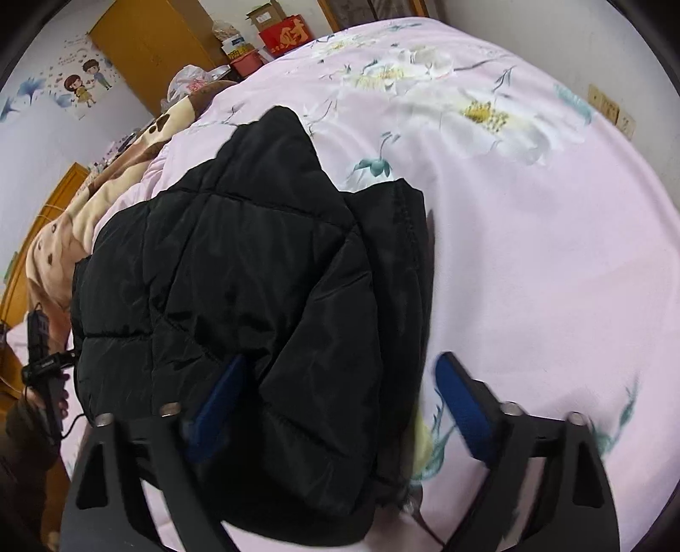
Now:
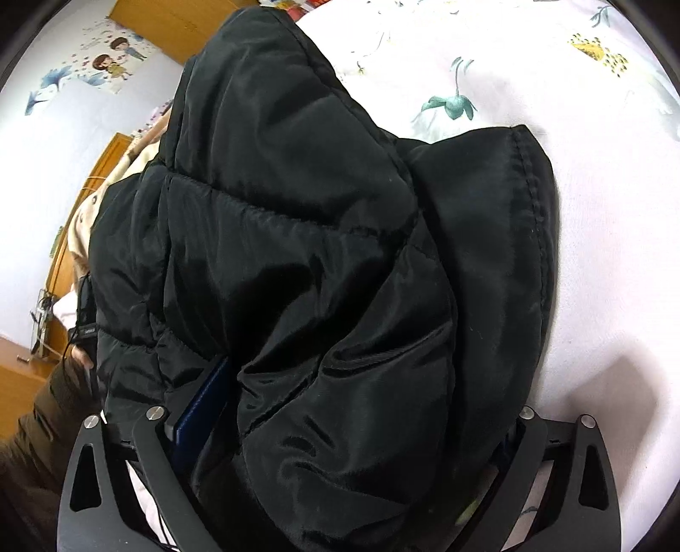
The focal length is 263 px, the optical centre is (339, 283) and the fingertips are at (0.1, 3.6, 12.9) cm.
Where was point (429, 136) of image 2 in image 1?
[357, 188]
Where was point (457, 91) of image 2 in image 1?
[380, 156]
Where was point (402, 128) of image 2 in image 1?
[341, 183]
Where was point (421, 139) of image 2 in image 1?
[350, 191]
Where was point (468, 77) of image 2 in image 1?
[392, 147]
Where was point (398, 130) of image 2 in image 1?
[337, 184]
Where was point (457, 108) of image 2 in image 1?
[379, 168]
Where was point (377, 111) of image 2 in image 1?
[330, 169]
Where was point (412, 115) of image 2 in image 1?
[348, 173]
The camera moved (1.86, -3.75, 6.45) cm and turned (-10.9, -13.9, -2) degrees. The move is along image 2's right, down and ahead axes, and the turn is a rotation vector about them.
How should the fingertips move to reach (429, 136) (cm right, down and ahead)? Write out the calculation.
In image 1: (357, 188)
Lens distortion: too large to triangulate
Estimated depth ≈ 13.4 cm
Right of the camera ≈ 5.4 cm
Down from the camera ≈ -8.9 cm
Offset = (right, down, depth) − fingertips = (5.4, -8.9, 13.4) − (0.1, 3.6, 12.9) = (5.3, -12.5, 0.5) cm
Between the fingers? no
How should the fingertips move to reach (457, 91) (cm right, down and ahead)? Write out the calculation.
In image 1: (380, 156)
Lens distortion: too large to triangulate
Estimated depth ≈ 12.1 cm
Right of the camera ≈ 7.6 cm
Down from the camera ≈ -12.3 cm
Offset = (right, down, depth) − fingertips = (7.6, -12.3, 12.1) − (0.1, 3.6, 12.9) = (7.5, -15.9, -0.8) cm
Between the fingers? no
